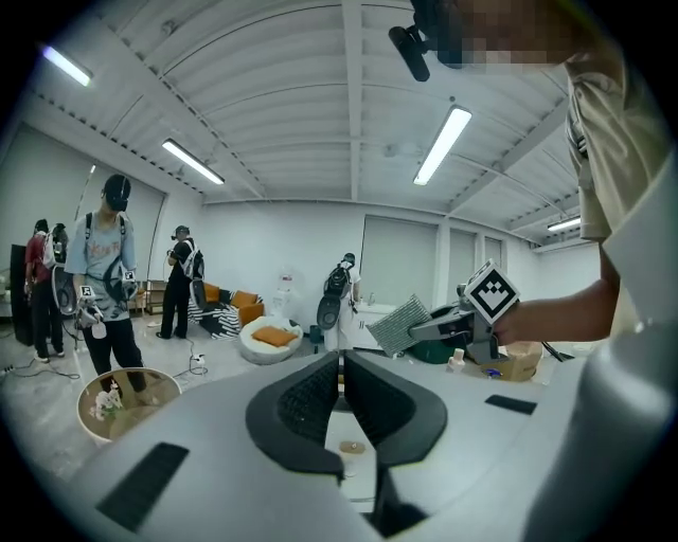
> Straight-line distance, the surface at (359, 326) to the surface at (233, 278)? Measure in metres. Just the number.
2.77
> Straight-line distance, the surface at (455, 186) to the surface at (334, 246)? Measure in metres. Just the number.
2.38
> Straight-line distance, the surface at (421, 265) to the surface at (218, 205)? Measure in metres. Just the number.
4.85
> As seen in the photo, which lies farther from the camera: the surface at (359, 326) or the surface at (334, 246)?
surface at (334, 246)
